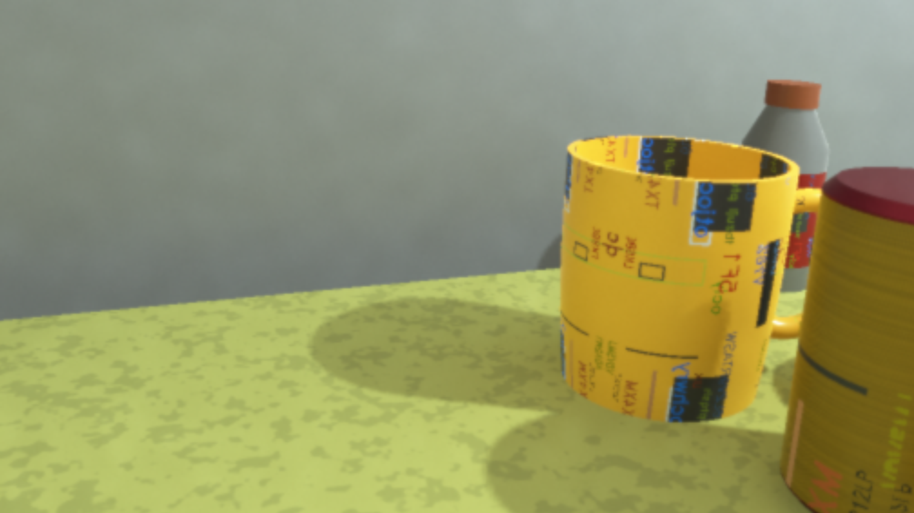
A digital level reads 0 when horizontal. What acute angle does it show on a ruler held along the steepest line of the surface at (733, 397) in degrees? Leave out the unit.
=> 84
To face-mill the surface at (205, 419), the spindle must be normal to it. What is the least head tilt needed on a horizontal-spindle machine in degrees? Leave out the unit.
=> 90
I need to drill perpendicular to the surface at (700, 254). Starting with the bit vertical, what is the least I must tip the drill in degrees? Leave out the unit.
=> 89
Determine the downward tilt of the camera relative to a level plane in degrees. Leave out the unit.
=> 18
